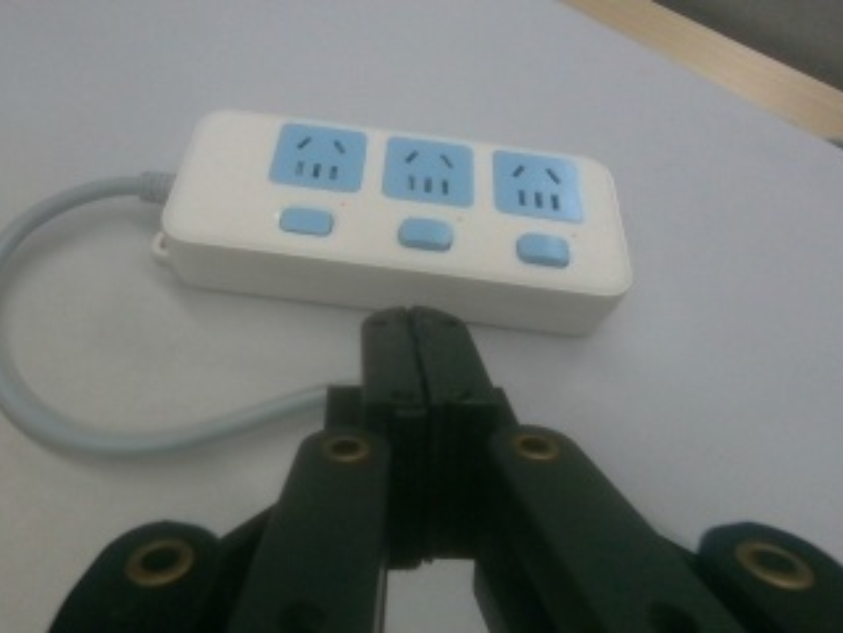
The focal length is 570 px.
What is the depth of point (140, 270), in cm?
22.0
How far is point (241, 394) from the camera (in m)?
0.197
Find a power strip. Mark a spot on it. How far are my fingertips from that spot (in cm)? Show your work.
Where the fingertips would meet: at (402, 349), depth ≈ 11.2 cm
Power strip: at (351, 217), depth ≈ 20.5 cm
Ahead = object depth − fingertip depth = 20.5 − 11.2 = 9.3 cm
Right of the fingertips ≈ -1.1 cm
Down from the fingertips ≈ -4.2 cm
Distance = √(ahead² + right² + down²) = √(9.3² + (-1.1)² + (-4.2)²) = 10.3 cm
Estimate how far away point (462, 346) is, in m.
0.103
